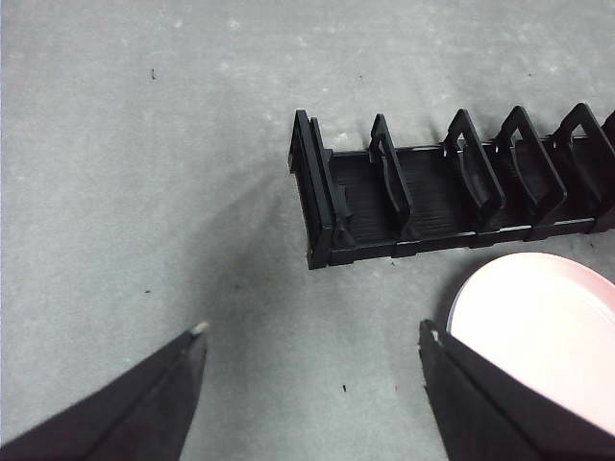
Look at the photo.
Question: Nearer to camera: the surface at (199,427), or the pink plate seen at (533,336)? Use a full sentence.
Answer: Of the surface at (199,427) and the pink plate seen at (533,336), the lower depth value goes to the surface at (199,427).

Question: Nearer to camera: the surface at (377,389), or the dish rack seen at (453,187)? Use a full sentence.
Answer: Of the surface at (377,389) and the dish rack seen at (453,187), the lower depth value goes to the surface at (377,389).

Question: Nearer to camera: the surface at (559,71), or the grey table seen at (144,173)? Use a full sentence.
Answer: Of the surface at (559,71) and the grey table seen at (144,173), the lower depth value goes to the grey table seen at (144,173).

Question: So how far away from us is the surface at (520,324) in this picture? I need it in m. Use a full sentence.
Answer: The surface at (520,324) lies at roughly 0.396m from the camera.

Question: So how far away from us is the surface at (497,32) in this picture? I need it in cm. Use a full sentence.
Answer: The estimated depth of the surface at (497,32) from the camera is 59.5cm.

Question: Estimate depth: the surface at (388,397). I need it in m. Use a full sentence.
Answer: The depth of the surface at (388,397) is 0.354m.

